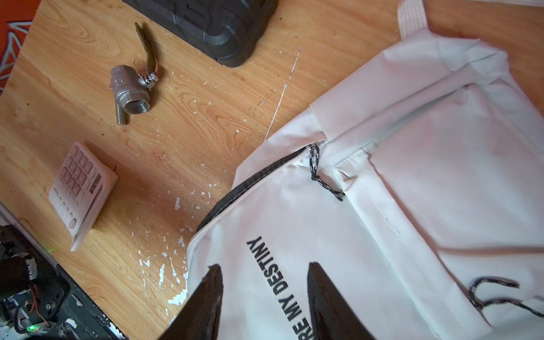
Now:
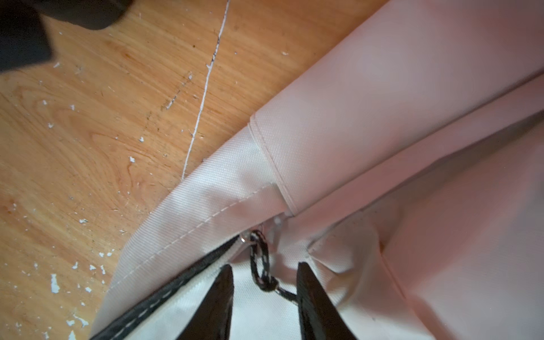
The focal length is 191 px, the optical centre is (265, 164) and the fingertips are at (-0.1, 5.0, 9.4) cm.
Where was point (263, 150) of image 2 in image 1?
[315, 117]
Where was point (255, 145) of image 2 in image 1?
[312, 115]
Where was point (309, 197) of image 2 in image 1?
[337, 134]
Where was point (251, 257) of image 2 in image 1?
[310, 158]
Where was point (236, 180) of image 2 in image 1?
[301, 131]
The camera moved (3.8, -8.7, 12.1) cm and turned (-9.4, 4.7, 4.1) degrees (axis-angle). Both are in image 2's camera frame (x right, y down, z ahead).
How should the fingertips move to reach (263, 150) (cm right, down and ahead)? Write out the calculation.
Match in image 1: (315, 117)
Lens distortion: small, but non-square pixels can throw off triangulation
Depth ≈ 10.0 cm
Right of the camera = (x − centre x) × depth ÷ focal length = (263 − 265) × 10.0 ÷ 191 = -0.1 cm
Down from the camera = (y − centre y) × depth ÷ focal length = (150 − 164) × 10.0 ÷ 191 = -0.7 cm
Offset = (right, down, depth) − fingertips = (-0.1, -0.7, 10.0) − (-0.1, 5.0, 9.4) = (0.0, -5.7, 0.6) cm
Between the fingers? no
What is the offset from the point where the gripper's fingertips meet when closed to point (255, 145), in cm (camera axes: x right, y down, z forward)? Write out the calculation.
Match in image 1: (312, 115)
Lens distortion: small, but non-square pixels can throw off triangulation
Depth ≈ 10.2 cm
Right of the camera = (x − centre x) × depth ÷ focal length = (255 − 265) × 10.2 ÷ 191 = -0.5 cm
Down from the camera = (y − centre y) × depth ÷ focal length = (145 − 164) × 10.2 ÷ 191 = -1.0 cm
Offset = (right, down, depth) − fingertips = (-0.5, -1.0, 10.2) − (-0.1, 5.0, 9.4) = (-0.4, -6.0, 0.8) cm
Between the fingers? no
